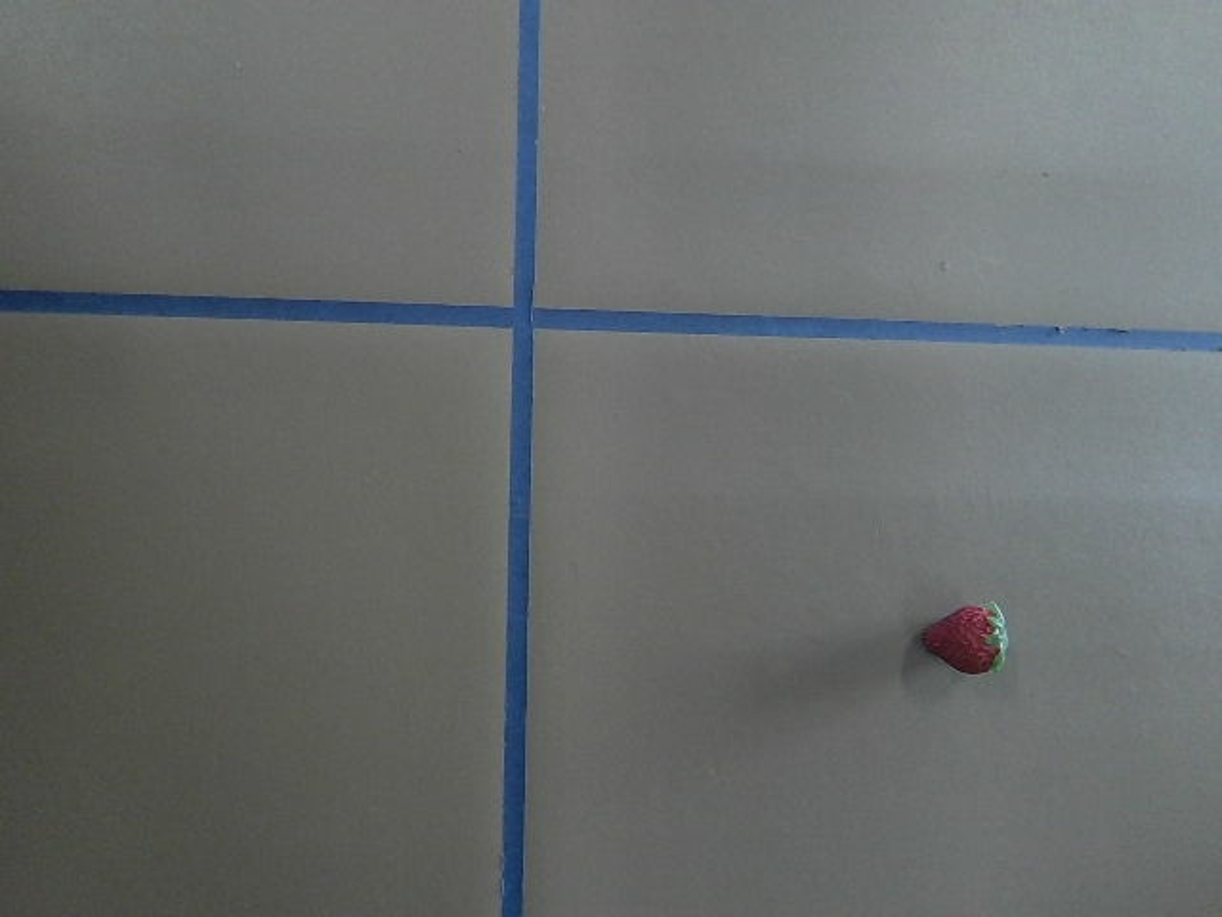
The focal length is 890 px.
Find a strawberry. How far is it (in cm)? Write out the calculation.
Pixel: (969, 639)
Opposite edges: (927, 646), (1007, 635)
Span in the image = √((1007 - 927)² + (646 - 635)²) = 81 px
Physical span ≈ 3.5 cm
Distance = focal length · physical span / span in the image = 890 · 3.5 / 81 = 38.5 cm
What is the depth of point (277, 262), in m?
0.412
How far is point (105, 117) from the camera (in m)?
0.408
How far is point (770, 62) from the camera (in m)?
0.436
